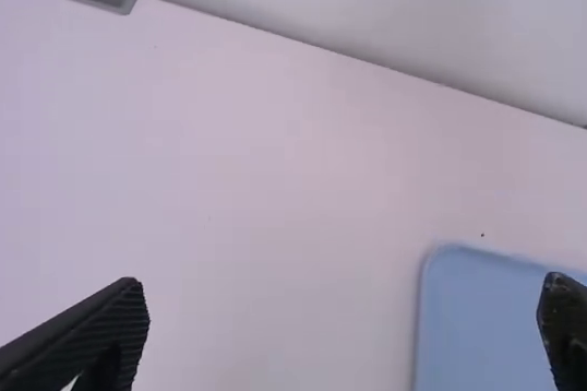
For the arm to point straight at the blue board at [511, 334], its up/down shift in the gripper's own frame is 236 millimeters down.
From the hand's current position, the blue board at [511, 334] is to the right.
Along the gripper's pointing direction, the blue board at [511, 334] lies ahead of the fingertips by 188 millimeters.
